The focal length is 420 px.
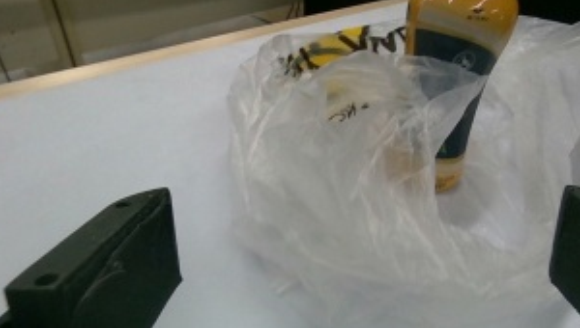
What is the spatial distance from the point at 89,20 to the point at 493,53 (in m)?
1.561

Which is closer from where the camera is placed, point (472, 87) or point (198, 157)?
point (472, 87)

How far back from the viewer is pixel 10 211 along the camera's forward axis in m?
0.269

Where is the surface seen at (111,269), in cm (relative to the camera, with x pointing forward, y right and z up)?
(7.1, -2.9, -1.8)

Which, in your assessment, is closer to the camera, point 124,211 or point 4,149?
point 124,211

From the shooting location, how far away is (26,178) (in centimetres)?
29.4

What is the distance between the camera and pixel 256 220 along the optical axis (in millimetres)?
254

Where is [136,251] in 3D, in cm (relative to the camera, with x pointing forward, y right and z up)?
(7.9, -2.8, -1.6)

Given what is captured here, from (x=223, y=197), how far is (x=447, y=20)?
173 mm

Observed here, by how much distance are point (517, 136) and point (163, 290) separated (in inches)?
13.52

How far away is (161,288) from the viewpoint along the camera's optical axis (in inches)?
3.45

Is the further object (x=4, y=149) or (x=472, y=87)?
(x=4, y=149)

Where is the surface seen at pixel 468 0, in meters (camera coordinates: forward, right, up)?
(0.211, 0.092, 0.084)

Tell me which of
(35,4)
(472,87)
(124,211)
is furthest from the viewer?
(35,4)

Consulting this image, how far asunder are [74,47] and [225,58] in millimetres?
1281

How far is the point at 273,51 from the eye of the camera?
306mm

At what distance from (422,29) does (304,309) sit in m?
0.163

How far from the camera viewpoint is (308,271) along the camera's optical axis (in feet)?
0.762

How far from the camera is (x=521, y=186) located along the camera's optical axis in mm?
295

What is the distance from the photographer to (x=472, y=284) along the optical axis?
0.225 metres

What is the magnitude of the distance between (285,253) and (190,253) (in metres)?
0.054

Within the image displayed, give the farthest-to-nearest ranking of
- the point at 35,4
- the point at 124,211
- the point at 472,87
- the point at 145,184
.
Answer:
1. the point at 35,4
2. the point at 145,184
3. the point at 472,87
4. the point at 124,211

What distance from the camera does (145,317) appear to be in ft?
0.267
